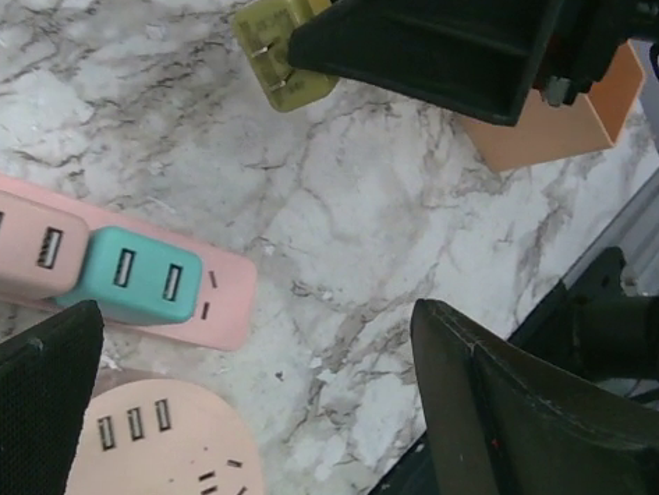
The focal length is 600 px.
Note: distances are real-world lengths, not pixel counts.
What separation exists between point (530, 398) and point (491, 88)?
13.8 centimetres

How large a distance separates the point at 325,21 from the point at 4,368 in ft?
0.500

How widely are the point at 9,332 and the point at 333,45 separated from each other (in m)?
0.169

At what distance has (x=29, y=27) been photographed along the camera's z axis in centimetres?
24.9

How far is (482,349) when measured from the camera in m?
0.110

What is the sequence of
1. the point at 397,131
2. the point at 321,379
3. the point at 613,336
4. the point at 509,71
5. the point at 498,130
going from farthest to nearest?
1. the point at 613,336
2. the point at 498,130
3. the point at 397,131
4. the point at 321,379
5. the point at 509,71

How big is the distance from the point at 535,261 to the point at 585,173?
120 millimetres

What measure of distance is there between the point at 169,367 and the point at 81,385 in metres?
0.153

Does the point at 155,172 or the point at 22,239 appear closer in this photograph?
the point at 22,239

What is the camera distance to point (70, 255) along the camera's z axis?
181 mm

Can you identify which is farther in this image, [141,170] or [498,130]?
[498,130]

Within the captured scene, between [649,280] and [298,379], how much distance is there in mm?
430

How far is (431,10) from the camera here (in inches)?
7.57

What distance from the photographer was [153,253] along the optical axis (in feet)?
0.655

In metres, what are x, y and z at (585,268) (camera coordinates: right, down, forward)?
(0.217, 0.017, 0.530)

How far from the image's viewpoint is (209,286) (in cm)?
26.4

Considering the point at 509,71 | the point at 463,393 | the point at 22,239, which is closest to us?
the point at 463,393

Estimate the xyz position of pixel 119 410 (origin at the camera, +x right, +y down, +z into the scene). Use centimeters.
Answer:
(-8.2, 6.4, 23.1)

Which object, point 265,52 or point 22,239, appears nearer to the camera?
point 22,239

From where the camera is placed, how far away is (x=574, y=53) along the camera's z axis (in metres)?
0.195

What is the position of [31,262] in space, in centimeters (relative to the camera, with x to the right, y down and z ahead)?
(-8.9, 0.5, 17.4)

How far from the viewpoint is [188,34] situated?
30.0cm

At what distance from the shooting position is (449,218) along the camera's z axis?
1.378 ft
